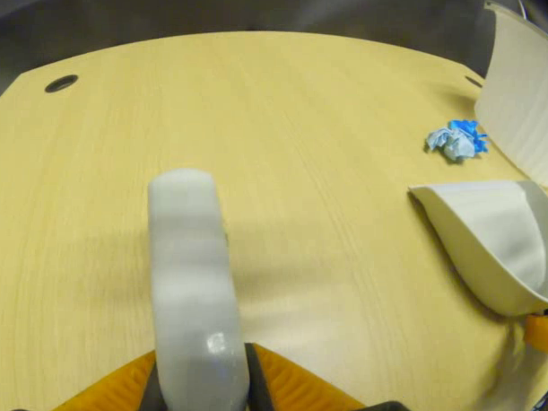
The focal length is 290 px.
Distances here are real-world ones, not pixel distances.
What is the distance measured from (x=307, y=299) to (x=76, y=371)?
0.453 ft

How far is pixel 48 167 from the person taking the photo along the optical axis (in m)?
0.181

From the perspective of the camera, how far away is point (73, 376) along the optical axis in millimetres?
98

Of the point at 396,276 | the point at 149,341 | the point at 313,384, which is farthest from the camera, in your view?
the point at 396,276

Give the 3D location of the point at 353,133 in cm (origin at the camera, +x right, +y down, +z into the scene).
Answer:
(7.5, -7.3, 24.5)

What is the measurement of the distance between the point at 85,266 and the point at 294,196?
0.476 feet

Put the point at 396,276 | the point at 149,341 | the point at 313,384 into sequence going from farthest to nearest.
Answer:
the point at 396,276 → the point at 149,341 → the point at 313,384

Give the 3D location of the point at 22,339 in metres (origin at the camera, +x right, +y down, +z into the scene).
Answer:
(-0.142, 0.091, 0.100)

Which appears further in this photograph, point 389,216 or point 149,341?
point 389,216

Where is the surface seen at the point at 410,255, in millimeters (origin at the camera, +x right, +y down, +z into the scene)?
(96, 36, 179)

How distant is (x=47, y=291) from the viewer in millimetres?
124

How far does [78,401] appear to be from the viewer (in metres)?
0.056

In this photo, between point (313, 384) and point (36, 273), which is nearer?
point (313, 384)

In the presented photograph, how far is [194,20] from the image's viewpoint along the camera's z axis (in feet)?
1.263

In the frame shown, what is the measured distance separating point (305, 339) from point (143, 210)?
13.5cm

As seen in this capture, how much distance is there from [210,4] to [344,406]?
0.564m

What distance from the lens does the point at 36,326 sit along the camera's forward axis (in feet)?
0.355

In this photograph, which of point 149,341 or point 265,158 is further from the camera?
point 265,158

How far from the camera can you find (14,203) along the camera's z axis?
0.155 metres

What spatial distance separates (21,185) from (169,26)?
40.3 cm

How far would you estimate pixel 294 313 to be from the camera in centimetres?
14.6

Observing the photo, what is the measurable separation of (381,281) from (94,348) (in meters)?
0.174

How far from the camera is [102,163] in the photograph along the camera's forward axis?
19.2cm
